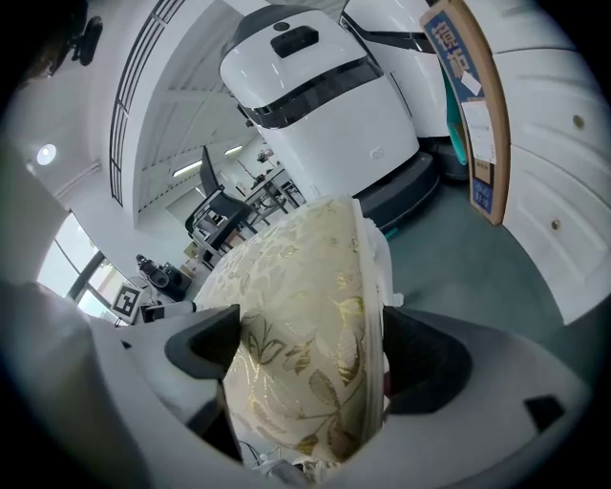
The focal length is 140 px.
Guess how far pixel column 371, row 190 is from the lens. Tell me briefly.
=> Estimated at 532mm.
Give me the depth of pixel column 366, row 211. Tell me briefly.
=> About 528mm.
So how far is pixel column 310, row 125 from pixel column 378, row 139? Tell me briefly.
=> Looks like 245mm.
